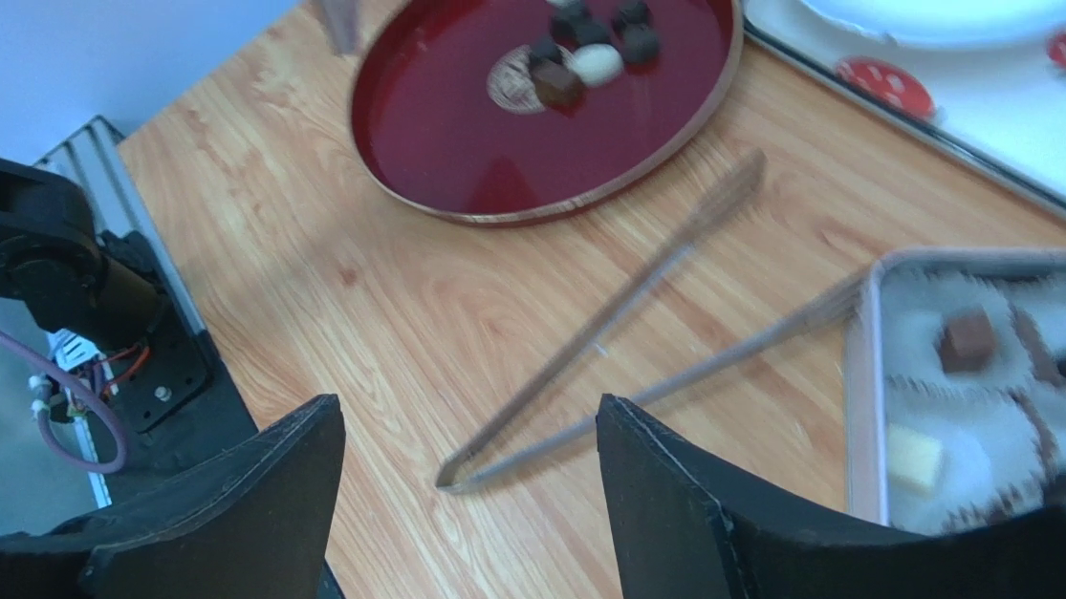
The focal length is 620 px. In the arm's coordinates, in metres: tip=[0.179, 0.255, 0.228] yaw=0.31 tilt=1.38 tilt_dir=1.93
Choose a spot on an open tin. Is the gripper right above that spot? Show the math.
Open tin: at (863, 388)
Where the gripper would land: (587, 554)
Error right in the picture ≈ 0.143 m
Error up in the picture ≈ 0.061 m
Picture right, in the arm's axes = (cos(yaw), sin(yaw)) = (cos(0.31), sin(0.31)) = (0.952, 0.305)
Picture up, in the arm's axes = (-sin(yaw), cos(yaw)) = (-0.305, 0.952)
Move = error right * picture right + error up * picture up = 0.143 * (0.952, 0.305) + 0.061 * (-0.305, 0.952) = (0.118, 0.102) m
Goal = tip + move = (0.179, 0.255) + (0.118, 0.102) = (0.297, 0.357) m
Length of the move = sqrt(0.118^2 + 0.102^2) = 0.156 m
Lined up (within 0.02 m)? 0.156 >= 0.02, so no
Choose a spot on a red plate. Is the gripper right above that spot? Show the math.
Red plate: at (469, 143)
Where the gripper would land: (587, 554)
Error right in the picture ≈ -0.060 m
Error up in the picture ≈ 0.308 m
Picture right, in the arm's axes = (cos(yaw), sin(yaw)) = (cos(0.31), sin(0.31)) = (0.952, 0.305)
Picture up, in the arm's axes = (-sin(yaw), cos(yaw)) = (-0.305, 0.952)
Move = error right * picture right + error up * picture up = -0.060 * (0.952, 0.305) + 0.308 * (-0.305, 0.952) = (-0.151, 0.275) m
Goal = tip + move = (0.179, 0.255) + (-0.151, 0.275) = (0.028, 0.530) m
Length of the move = sqrt((-0.151)^2 + 0.275^2) = 0.314 m
Lined up (within 0.02 m)? 0.314 >= 0.02, so no
